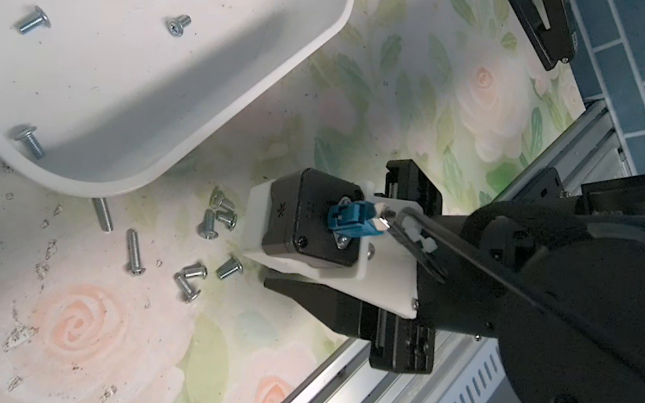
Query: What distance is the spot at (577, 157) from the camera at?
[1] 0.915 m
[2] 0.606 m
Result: [2]
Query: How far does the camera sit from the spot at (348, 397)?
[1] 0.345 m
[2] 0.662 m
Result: [1]
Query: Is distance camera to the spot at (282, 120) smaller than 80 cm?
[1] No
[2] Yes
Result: [2]
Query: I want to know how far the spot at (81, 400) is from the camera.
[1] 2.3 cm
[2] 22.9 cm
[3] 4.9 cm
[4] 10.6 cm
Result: [2]
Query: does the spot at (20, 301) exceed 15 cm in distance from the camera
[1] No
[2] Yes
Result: [2]
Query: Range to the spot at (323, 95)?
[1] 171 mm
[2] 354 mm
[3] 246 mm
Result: [2]
